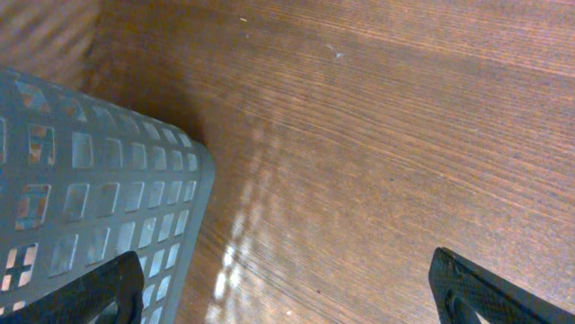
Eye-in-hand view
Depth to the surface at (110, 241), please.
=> 21.6 cm
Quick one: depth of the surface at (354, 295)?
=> 27.4 cm
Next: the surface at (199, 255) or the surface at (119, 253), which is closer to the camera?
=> The surface at (119, 253)
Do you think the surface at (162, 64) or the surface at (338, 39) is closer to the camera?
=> The surface at (338, 39)
